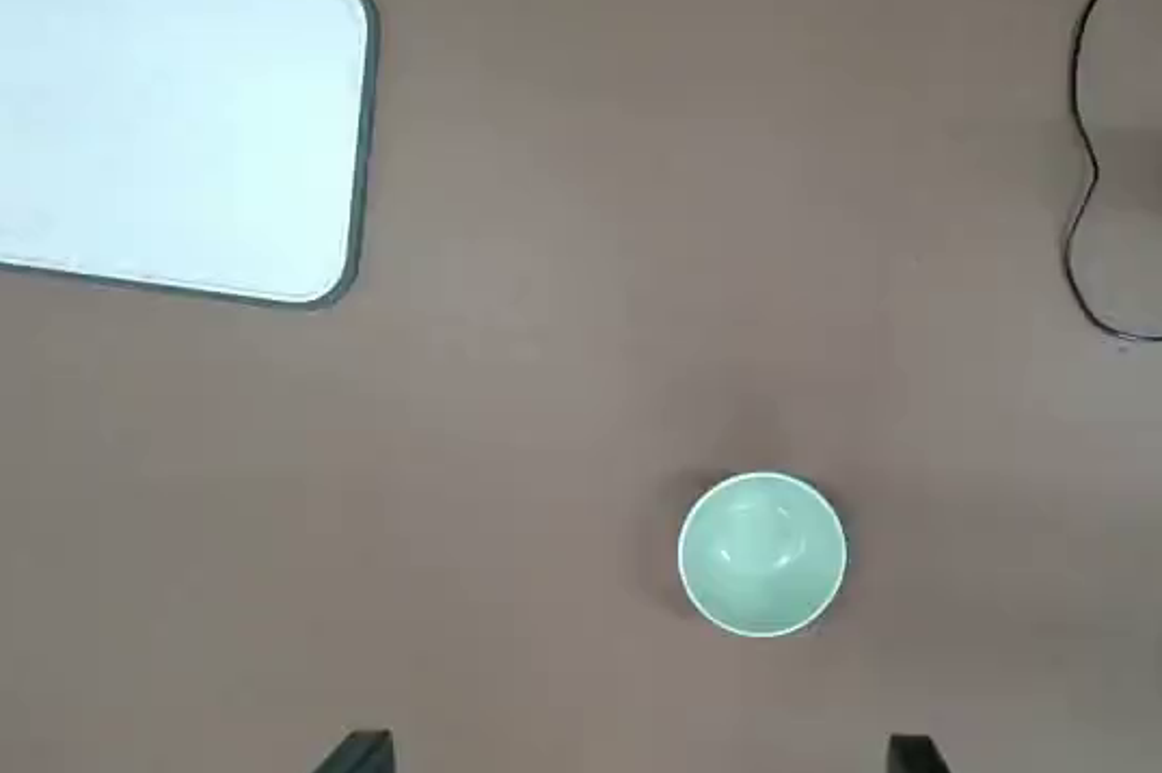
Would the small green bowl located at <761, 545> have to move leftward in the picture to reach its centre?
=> Yes
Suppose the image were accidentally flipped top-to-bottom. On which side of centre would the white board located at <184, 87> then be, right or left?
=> Left
